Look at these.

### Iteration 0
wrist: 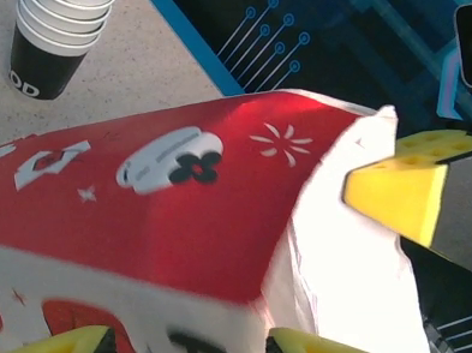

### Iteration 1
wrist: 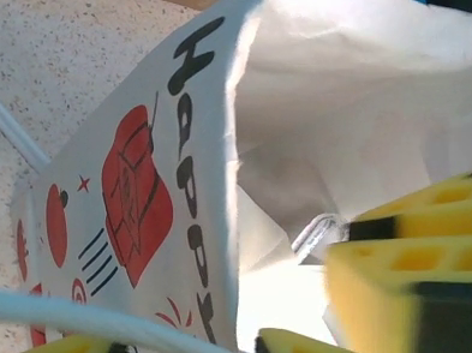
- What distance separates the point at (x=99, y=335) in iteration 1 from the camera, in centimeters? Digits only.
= 8.0
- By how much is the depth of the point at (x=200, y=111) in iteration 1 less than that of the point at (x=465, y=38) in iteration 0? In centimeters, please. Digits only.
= 13.2
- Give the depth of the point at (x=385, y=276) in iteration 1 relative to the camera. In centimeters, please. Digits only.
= 10.0
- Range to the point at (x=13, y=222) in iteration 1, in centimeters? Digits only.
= 28.2
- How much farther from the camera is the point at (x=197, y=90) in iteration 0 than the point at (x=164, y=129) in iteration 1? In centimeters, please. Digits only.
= 58.2
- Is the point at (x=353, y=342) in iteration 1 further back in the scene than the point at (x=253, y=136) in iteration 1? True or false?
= false
